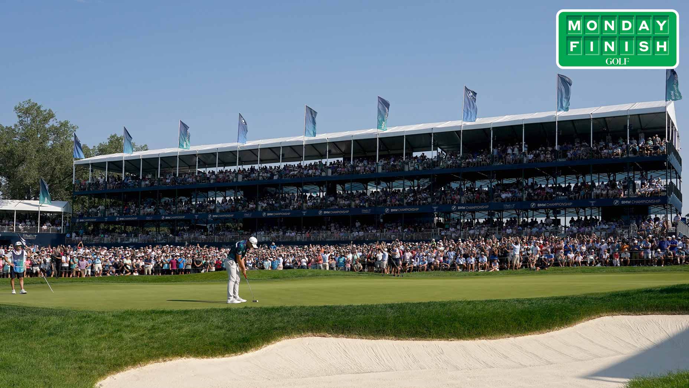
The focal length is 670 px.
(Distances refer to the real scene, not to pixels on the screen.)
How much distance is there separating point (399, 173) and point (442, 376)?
144 feet

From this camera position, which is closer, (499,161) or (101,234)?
(499,161)

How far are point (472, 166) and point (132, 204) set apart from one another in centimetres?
3545

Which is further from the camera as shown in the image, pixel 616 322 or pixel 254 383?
pixel 616 322

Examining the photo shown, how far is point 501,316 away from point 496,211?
130 feet

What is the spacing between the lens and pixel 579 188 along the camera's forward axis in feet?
151

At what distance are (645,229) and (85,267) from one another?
30.3 meters

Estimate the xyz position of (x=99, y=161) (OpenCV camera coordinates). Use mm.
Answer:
(-25656, -3438, 69875)

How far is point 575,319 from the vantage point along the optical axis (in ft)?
43.1

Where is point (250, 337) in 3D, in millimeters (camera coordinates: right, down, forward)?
(-1642, 2506, 11695)

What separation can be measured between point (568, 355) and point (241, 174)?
174 ft

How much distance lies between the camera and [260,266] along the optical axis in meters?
38.2

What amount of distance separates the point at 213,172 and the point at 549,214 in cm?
3211

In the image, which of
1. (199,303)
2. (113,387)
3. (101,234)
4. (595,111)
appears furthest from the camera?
(101,234)

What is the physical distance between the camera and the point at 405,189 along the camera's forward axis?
182ft

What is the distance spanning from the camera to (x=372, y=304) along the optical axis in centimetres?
1465

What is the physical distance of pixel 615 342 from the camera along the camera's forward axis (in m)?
12.2

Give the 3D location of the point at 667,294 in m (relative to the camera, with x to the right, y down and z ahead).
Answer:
(7.13, 2.22, 14.76)

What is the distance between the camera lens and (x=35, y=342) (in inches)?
444

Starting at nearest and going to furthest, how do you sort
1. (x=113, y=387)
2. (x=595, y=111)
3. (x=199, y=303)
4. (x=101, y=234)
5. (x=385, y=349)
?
1. (x=113, y=387)
2. (x=385, y=349)
3. (x=199, y=303)
4. (x=595, y=111)
5. (x=101, y=234)

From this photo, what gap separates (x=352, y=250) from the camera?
126 ft

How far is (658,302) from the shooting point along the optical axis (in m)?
13.9

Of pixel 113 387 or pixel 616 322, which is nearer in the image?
pixel 113 387
